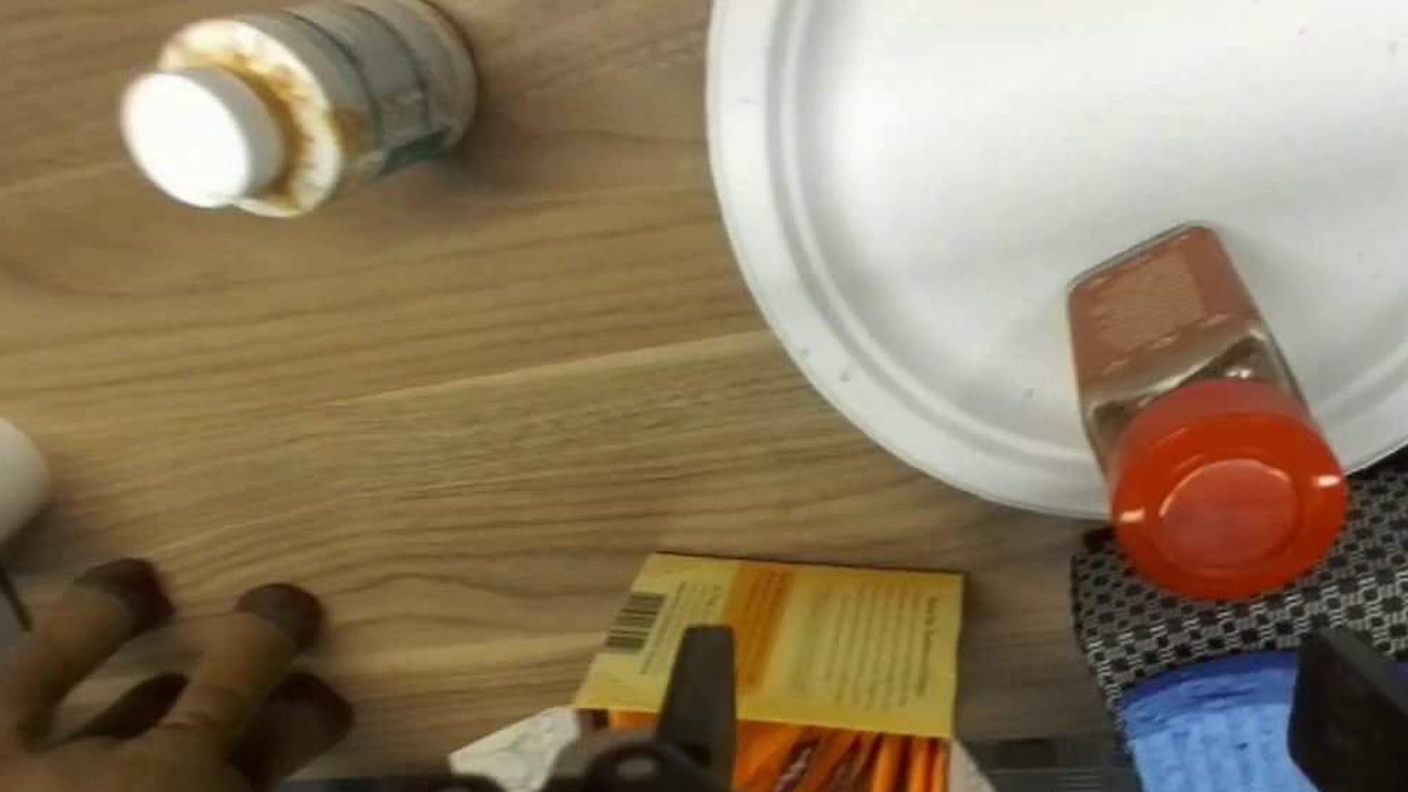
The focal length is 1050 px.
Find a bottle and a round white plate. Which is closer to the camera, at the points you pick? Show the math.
Bottle: at (1206, 437), depth ≈ 19.6 cm
Round white plate: at (959, 144), depth ≈ 27.8 cm
Compare the depths: 19.6 < 27.8
Closer: bottle
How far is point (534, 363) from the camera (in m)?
0.339
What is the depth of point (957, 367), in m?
0.309
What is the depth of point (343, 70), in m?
0.237
